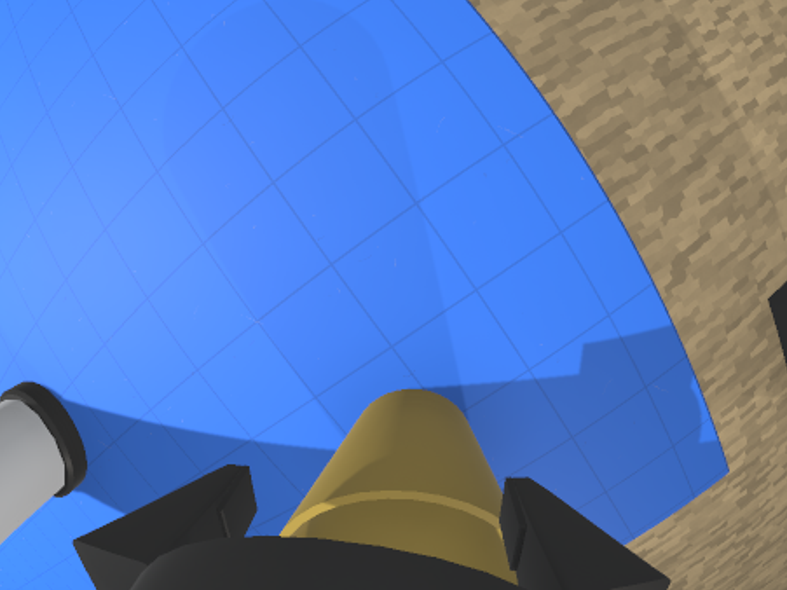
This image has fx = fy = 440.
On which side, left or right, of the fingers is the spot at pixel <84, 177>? Left
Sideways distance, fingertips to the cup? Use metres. 0.009 m right
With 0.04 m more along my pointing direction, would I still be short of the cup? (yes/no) No
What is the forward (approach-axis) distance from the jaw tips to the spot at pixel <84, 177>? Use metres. 0.118 m
